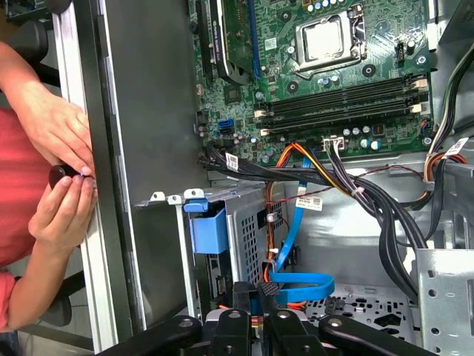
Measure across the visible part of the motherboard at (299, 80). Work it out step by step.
True size ~ 24.5 cm
Opposite edges: (197, 83), (428, 77)
Apparent size = sqrt((428 - 197)**2 + (83 - 77)**2) = 231 px
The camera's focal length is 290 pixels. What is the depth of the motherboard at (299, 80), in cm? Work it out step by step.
Distance from the camera = focal length * true size / apparent size = 290 * 24.5 / 231 = 30.8 cm
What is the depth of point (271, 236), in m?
0.279
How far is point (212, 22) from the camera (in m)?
0.274
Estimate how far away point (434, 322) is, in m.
0.149
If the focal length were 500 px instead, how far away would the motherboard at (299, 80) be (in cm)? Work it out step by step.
Distance from the camera = focal length * true size / apparent size = 500 * 24.5 / 231 = 53.0 cm
